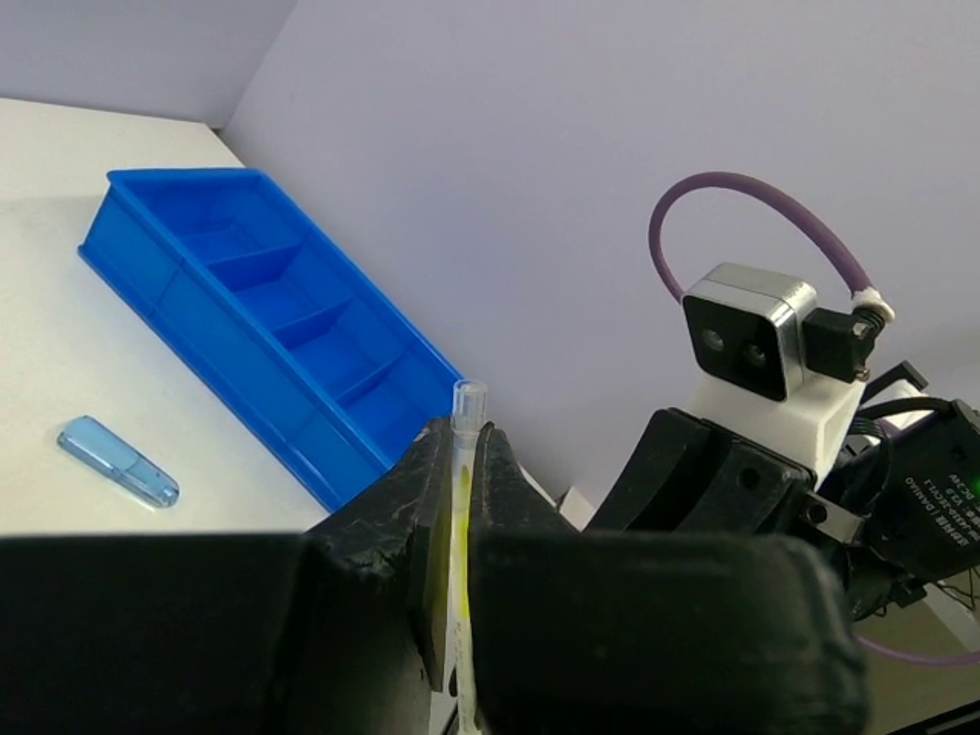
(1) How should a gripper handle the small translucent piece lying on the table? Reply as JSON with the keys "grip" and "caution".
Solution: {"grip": "close the jaws gently across its narrow sides", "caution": "avoid squeezing hard, as it may crack or slip"}
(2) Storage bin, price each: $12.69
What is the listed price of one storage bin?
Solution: $12.69
(3) What's the end-to-end length of the blue cap seen at (118,463)? Measure in cm. Use a full sentence.
Solution: Tip to tip, the blue cap seen at (118,463) measures about 9cm.
(4) i need the depth for the blue cap seen at (118,463)
Measure in cm. Use a full sentence.
Solution: The blue cap seen at (118,463) has a depth from the camera of 40cm.
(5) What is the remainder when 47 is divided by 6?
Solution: The remainder is 5, because 6 times 7 is 42 and 47 minus 42 is 5.
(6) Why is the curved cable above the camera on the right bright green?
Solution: The curved cable isn't bright green; it is purple.
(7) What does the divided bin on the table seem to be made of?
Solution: Plastic
